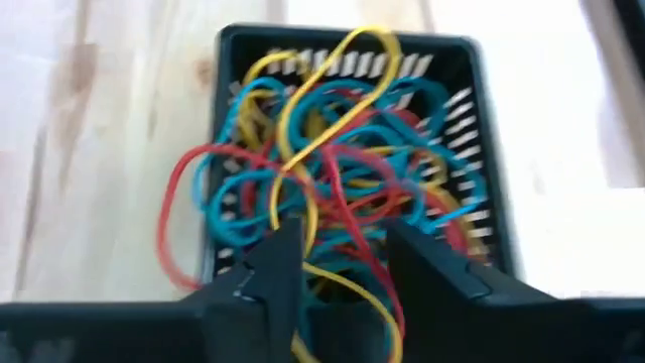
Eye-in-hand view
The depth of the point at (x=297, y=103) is 13.8 centimetres.
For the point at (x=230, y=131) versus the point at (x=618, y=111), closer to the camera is the point at (x=230, y=131).
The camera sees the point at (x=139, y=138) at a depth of 17.4 centimetres.
